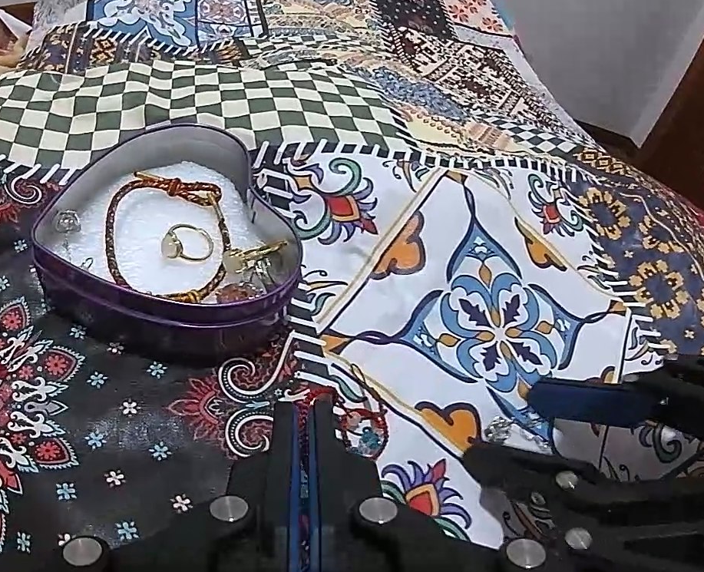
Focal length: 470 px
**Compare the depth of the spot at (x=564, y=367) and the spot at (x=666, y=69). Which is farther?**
the spot at (x=666, y=69)

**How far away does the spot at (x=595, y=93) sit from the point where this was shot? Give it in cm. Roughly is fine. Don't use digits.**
one hundred eighty-two centimetres

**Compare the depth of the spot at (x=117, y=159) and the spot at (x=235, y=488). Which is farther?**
the spot at (x=117, y=159)

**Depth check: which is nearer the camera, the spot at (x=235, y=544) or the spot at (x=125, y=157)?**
the spot at (x=235, y=544)

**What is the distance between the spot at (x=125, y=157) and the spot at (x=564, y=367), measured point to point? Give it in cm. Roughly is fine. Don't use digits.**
twenty-three centimetres

